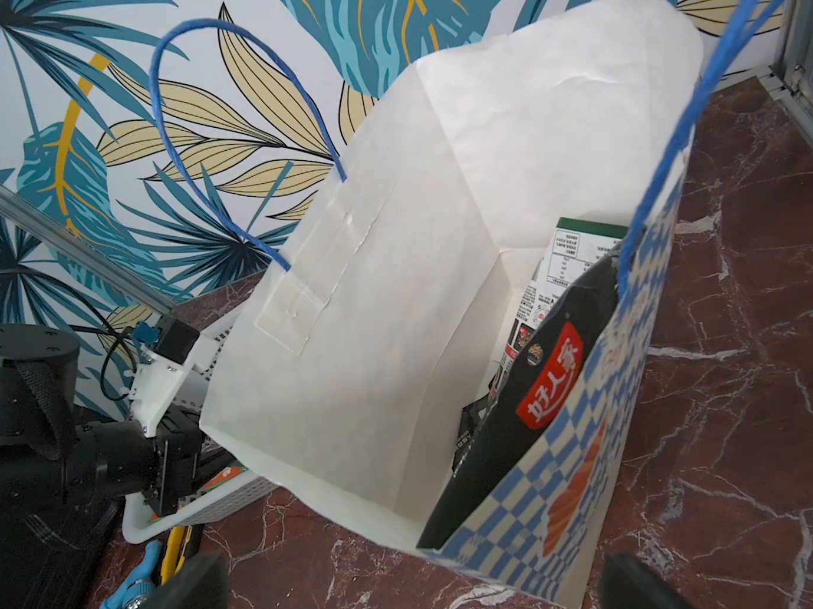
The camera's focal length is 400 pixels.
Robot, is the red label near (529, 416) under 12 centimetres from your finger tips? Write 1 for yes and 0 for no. 1
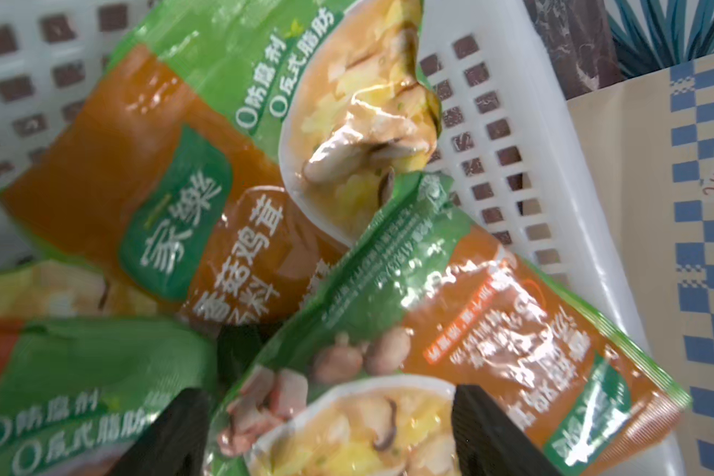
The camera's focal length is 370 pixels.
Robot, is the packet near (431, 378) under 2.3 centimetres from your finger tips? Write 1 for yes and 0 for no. 0
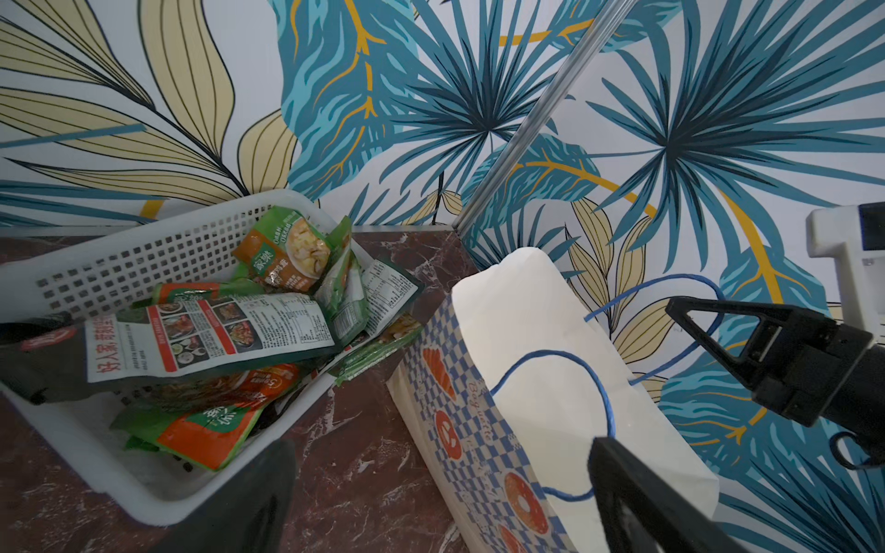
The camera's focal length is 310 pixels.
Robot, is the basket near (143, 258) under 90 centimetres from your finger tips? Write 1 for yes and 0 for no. 1
